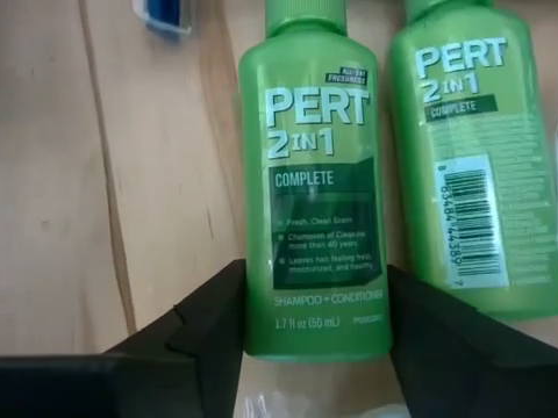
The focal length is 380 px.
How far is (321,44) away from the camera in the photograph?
3.49 inches

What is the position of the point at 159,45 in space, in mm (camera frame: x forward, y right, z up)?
(122, -39, 53)

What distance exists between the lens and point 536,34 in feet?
0.400

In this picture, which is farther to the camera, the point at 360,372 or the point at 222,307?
the point at 360,372

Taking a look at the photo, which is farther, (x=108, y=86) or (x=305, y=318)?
(x=108, y=86)

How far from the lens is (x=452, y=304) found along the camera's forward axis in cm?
7.8

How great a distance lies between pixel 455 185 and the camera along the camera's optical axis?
8.9cm

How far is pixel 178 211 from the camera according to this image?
0.115 metres

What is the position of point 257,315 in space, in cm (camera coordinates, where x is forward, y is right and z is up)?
(8.7, -0.5, -2.5)

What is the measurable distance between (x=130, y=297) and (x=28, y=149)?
0.057m

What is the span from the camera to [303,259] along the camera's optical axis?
8.5cm

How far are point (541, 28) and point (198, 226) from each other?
128 millimetres

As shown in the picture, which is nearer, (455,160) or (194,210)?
(455,160)

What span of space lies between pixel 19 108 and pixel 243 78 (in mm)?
77

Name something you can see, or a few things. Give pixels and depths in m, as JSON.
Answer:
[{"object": "small green plastic shampoo bottle", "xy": [310, 174], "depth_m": 0.086}]

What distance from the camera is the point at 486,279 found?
86 millimetres

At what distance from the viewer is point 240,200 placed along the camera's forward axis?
0.378ft

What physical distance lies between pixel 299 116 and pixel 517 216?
0.183 feet
